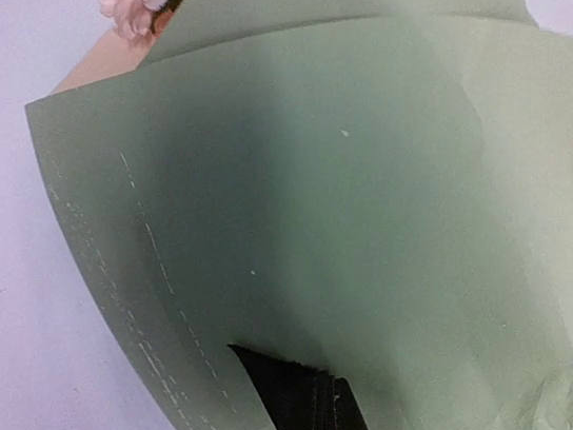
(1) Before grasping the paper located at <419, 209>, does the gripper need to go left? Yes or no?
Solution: no
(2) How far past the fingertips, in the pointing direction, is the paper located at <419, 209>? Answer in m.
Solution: Something like 0.021 m.
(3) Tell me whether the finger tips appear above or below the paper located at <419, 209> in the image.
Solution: In the image, the finger tips are below the paper located at <419, 209>.
